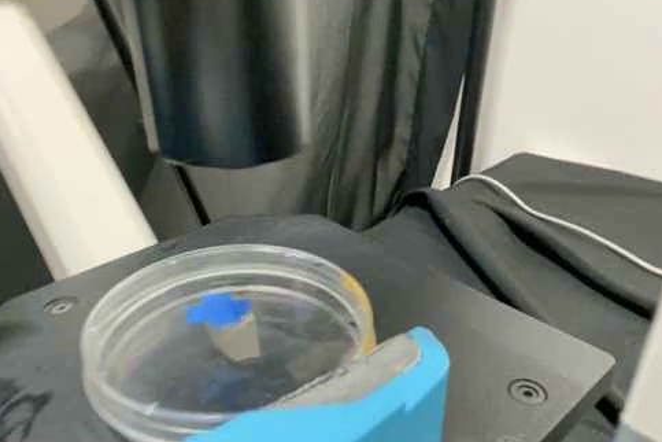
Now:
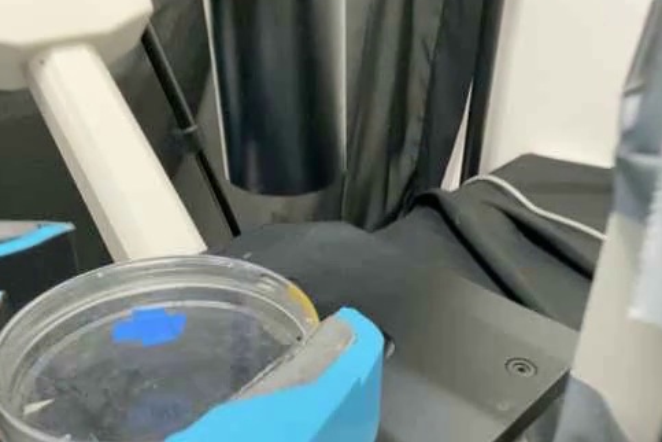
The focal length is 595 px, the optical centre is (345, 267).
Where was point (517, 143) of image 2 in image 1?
[510, 143]
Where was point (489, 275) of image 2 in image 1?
[482, 280]
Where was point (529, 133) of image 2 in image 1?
[522, 133]
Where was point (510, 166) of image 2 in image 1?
[503, 166]
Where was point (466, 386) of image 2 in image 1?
[459, 414]
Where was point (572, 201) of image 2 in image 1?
[568, 201]
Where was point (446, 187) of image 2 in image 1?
[436, 186]
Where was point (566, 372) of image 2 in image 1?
[583, 396]
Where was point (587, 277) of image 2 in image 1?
[588, 284]
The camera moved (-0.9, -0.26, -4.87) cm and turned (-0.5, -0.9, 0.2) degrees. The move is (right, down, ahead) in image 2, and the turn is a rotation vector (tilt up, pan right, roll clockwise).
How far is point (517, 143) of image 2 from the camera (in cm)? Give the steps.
In image 1: (510, 143)
Lens distortion: small
Without the rotation = (510, 143) rotated by (0.5, 0.9, -0.2) degrees = (520, 136)
Shift in y = 136 - 143 = -7 px, too small to triangulate
Estimated depth ≈ 102.6 cm
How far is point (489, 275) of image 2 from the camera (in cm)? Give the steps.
In image 1: (482, 280)
Lens distortion: small
Without the rotation = (482, 280) rotated by (0.5, 0.9, -0.2) degrees = (492, 274)
Shift in x = 492 - 489 = 3 px, too small to triangulate
Estimated depth ≈ 71.7 cm
